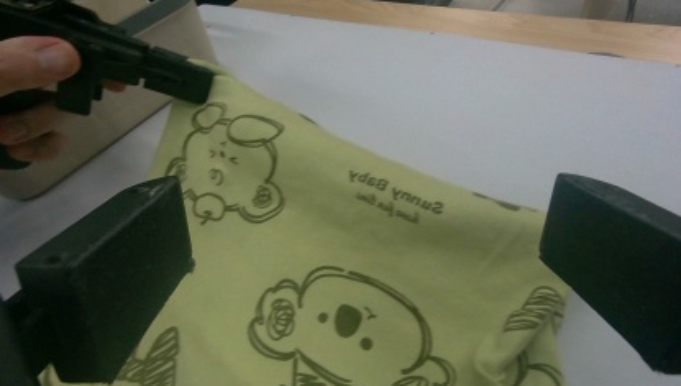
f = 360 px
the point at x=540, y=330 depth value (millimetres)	162
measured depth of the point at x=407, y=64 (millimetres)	338
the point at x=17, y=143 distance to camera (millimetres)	219
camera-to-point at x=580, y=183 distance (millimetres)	81
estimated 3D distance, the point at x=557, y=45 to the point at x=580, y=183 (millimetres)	341
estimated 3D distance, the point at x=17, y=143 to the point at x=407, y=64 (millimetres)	304
